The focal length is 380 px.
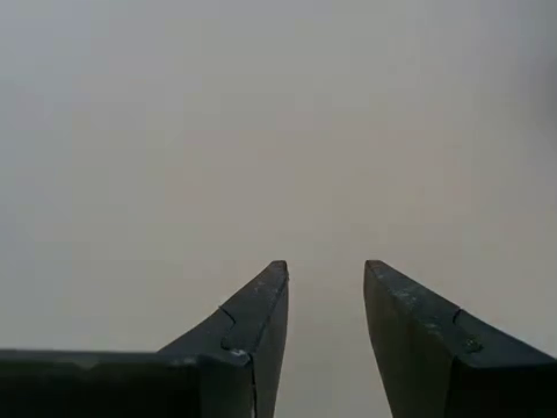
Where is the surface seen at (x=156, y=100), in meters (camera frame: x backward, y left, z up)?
(-0.180, 0.058, 0.052)

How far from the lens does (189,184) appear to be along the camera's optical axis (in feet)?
0.544

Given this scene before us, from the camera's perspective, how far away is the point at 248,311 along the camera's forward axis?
0.072 metres

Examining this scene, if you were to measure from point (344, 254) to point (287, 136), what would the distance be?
0.060 meters

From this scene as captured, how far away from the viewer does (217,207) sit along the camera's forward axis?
0.533 ft

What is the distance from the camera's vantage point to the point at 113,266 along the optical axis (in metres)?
0.153

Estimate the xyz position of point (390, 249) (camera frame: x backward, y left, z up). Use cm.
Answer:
(-15.7, -4.7, -1.7)

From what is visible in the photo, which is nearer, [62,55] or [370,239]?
[370,239]

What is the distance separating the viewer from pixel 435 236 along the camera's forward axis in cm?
15.9

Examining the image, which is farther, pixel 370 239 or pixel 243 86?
pixel 243 86

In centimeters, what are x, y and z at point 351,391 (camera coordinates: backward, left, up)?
(-13.9, -2.7, -6.8)

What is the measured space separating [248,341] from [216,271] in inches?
3.71

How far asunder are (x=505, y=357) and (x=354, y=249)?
10.2 centimetres

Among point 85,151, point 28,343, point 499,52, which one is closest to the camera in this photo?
point 28,343

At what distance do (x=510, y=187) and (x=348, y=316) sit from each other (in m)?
0.094

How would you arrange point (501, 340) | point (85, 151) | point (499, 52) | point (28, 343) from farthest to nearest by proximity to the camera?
point (499, 52)
point (85, 151)
point (28, 343)
point (501, 340)

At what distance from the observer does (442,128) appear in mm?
176

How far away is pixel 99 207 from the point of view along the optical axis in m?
0.162

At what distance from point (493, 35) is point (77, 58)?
0.214m

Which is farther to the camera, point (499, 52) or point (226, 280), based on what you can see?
point (499, 52)

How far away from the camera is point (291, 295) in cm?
15.0

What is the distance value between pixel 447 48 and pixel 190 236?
0.159m

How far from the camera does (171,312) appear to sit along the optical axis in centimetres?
14.8
